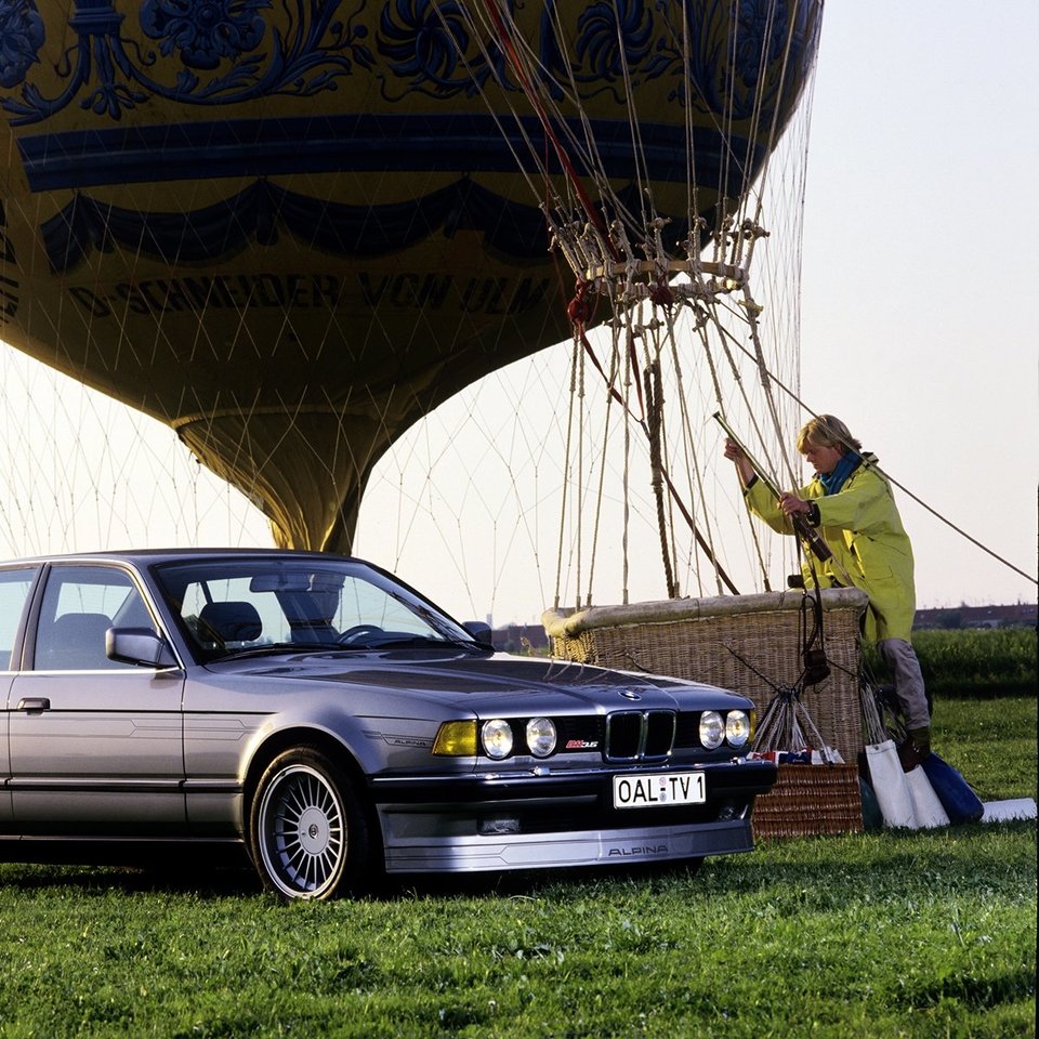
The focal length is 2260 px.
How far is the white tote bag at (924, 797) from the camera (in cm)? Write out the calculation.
Opposite edges: (909, 771), (937, 828)
True span ~ 31.7 cm
Span in the image = sqrt((937 - 909)**2 + (828 - 771)**2) = 64 px
Distance from the camera = focal length * true span / span in the image = 2260 * 31.7 / 64 = 1119.4 cm
